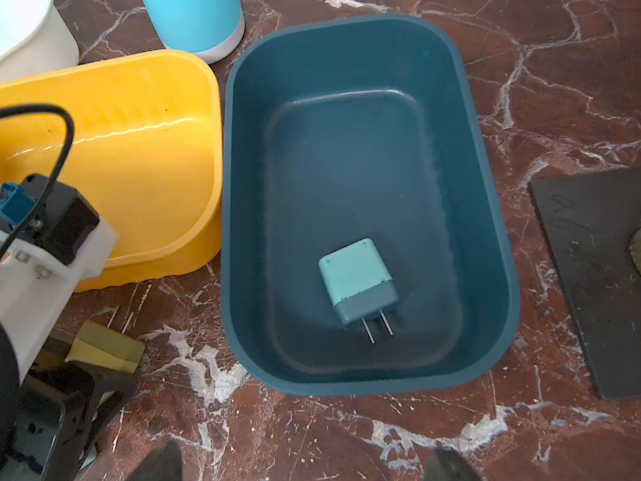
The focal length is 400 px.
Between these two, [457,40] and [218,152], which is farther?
[457,40]

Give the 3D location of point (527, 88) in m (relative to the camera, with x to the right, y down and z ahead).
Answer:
(0.172, -0.119, 0.346)

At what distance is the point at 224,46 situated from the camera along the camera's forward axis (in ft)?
1.225

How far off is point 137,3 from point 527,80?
1.301 feet

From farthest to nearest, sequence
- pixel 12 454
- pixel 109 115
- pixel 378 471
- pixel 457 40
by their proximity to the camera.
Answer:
pixel 457 40 → pixel 109 115 → pixel 378 471 → pixel 12 454

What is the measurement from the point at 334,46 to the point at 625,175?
0.234 meters

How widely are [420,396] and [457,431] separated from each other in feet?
0.092

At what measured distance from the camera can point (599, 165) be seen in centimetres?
31.6

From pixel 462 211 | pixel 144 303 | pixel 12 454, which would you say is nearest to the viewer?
pixel 12 454

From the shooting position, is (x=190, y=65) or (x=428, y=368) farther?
(x=190, y=65)

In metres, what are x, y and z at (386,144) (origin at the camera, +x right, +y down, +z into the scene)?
(0.052, -0.073, 0.331)

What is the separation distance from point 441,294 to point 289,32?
21.1 centimetres

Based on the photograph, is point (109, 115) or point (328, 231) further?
point (109, 115)

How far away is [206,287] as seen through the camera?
0.997 feet

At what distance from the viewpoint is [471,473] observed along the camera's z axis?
8.4cm

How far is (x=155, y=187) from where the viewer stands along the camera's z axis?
0.334 metres

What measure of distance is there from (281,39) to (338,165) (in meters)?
0.099

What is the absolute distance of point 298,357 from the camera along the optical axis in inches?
10.84

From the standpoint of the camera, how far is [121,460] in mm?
264

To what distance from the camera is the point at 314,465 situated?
0.257 meters

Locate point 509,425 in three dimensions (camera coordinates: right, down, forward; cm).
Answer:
(11.7, 10.7, 25.8)

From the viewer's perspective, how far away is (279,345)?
0.278 meters

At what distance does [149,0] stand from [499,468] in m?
0.418
